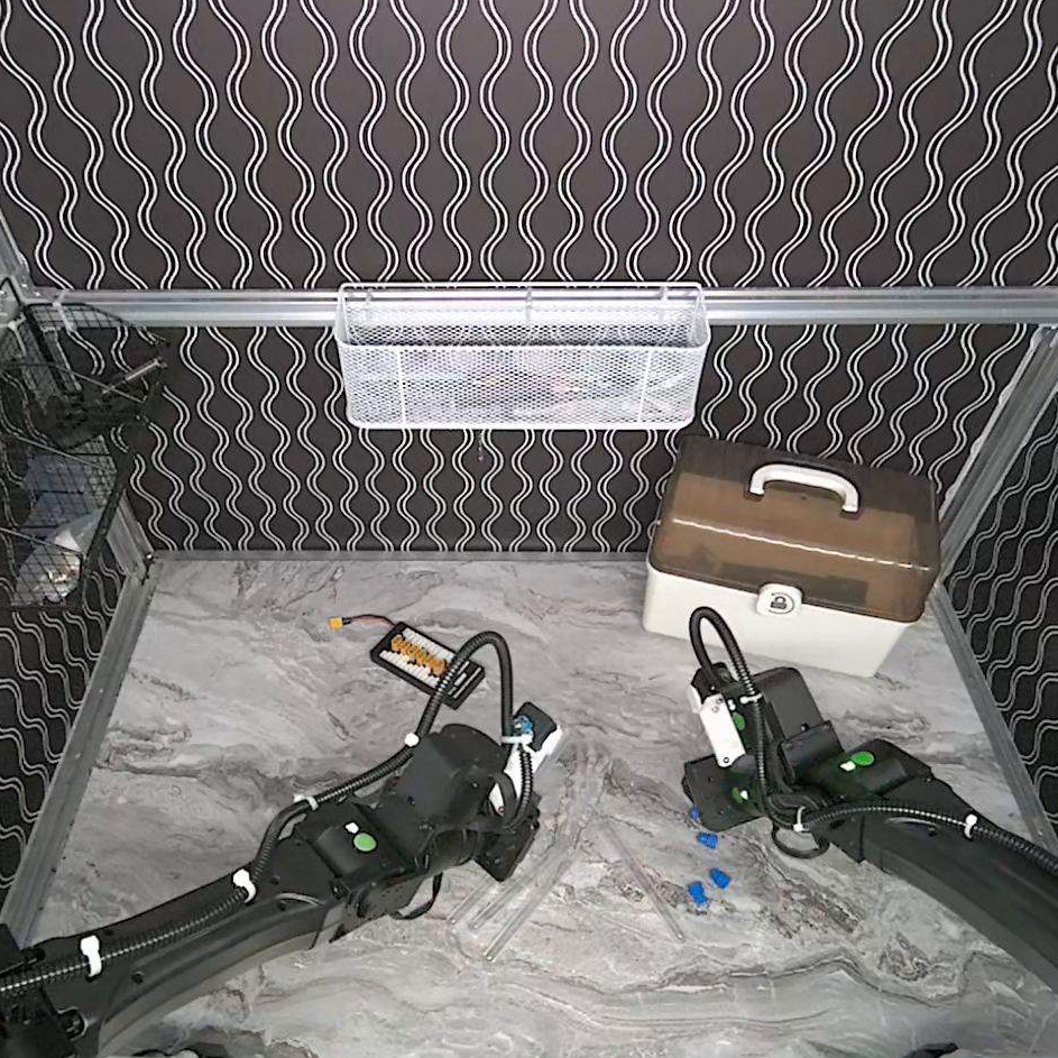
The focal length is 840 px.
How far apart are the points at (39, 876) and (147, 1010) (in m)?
0.605
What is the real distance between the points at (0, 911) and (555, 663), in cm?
71.6
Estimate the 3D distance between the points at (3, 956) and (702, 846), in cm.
71.4
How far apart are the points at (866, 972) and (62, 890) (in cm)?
86.0
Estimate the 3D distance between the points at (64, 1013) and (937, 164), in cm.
105.3
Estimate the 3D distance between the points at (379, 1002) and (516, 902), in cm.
17.3
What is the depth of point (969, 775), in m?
1.009
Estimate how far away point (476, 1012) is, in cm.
83.8
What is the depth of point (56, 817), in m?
1.020
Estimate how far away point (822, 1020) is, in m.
0.832
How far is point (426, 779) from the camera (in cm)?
60.5
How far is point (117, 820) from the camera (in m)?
0.971
